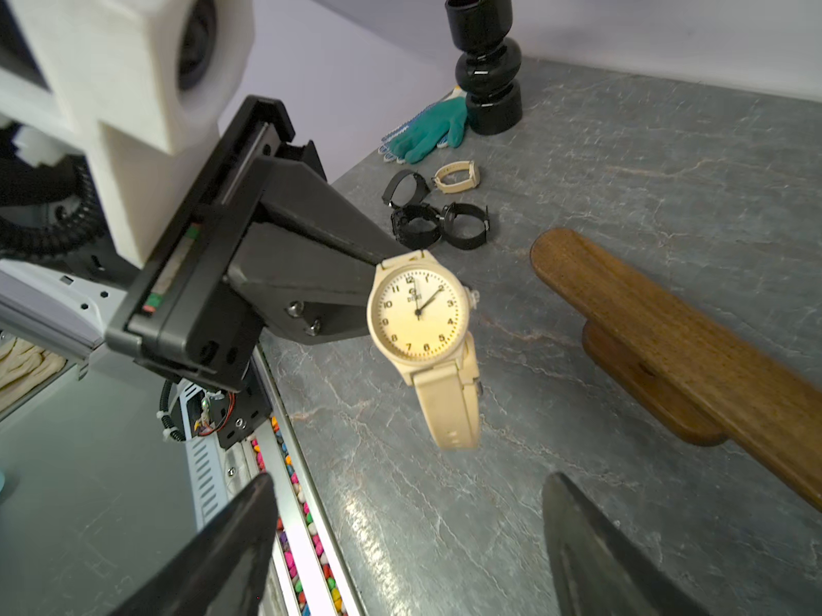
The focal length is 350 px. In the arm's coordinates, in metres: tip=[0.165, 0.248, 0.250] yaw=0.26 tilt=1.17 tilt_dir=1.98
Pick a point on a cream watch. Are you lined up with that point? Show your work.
Cream watch: at (422, 304)
Where the gripper would land if it went straight down: (508, 563)
Error right in the image ~ 0.013 m, ignoring height (the point only appears left of the landing spot because of the viewpoint)
Error up in the image ~ 0.043 m
Image right, in the arm's axes = (cos(yaw), sin(yaw)) = (cos(0.26), sin(0.26)) = (0.966, 0.257)
Image up, in the arm's axes = (-sin(yaw), cos(yaw)) = (-0.257, 0.966)
Move = error right * image right + error up * image up = 0.013 * (0.966, 0.257) + 0.043 * (-0.257, 0.966) = (0.002, 0.045) m
Target = tip + move = (0.165, 0.248) + (0.002, 0.045) = (0.167, 0.293) m
Distance to move = sqrt(0.002**2 + 0.045**2) = 0.045 m
Lined up (within 0.02 m)? 0.045 >= 0.02, so no
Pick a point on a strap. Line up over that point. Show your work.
Strap: at (456, 210)
Where the gripper would land if it went straight down: (508, 563)
Error right in the image ~ -0.002 m
Error up in the image ~ 0.375 m
Image right, in the arm's axes = (cos(yaw), sin(yaw)) = (cos(0.26), sin(0.26)) = (0.966, 0.257)
Image up, in the arm's axes = (-sin(yaw), cos(yaw)) = (-0.257, 0.966)
Move = error right * image right + error up * image up = -0.002 * (0.966, 0.257) + 0.375 * (-0.257, 0.966) = (-0.098, 0.362) m
Target = tip + move = (0.165, 0.248) + (-0.098, 0.362) = (0.067, 0.610) m
Distance to move = sqrt((-0.098)**2 + 0.362**2) = 0.375 m
Lined up already (within 0.02 m)? 0.375 >= 0.02, so no
